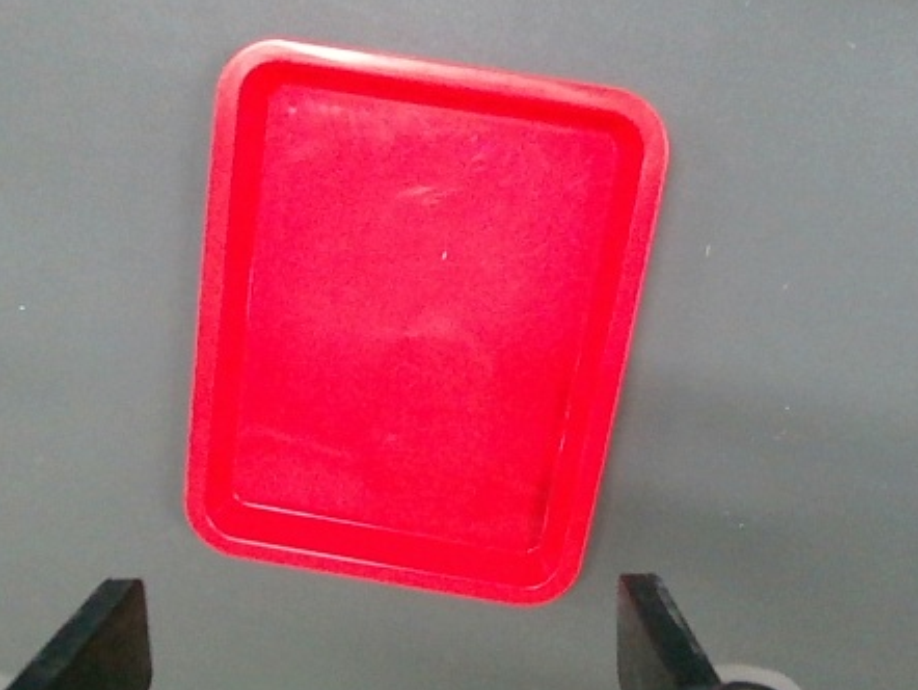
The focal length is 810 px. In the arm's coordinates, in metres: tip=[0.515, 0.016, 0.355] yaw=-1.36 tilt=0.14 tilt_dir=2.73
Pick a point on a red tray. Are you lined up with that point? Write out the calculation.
Red tray: pixel (426, 242)
Where the gripper would land: (465, 308)
Gap right in the image ≈ -0.024 m
Gap up in the image ≈ 0.043 m
Image right, in the arm's axes = (cos(yaw), sin(yaw)) = (cos(-1.36), sin(-1.36)) = (0.209, -0.978)
Image up, in the arm's axes = (-sin(yaw), cos(yaw)) = (0.978, 0.209)
Move = gap right × image right + gap up × image up = -0.024 × (0.209, -0.978) + 0.043 × (0.978, 0.209) = (0.037, 0.032) m
Target = tip + move = (0.515, 0.016) + (0.037, 0.032) = (0.552, 0.048) m
Length of the move = √(0.037² + 0.032²) = 0.049 m
Lined up (within 0.02 m)? 0.049 ≥ 0.02, so no
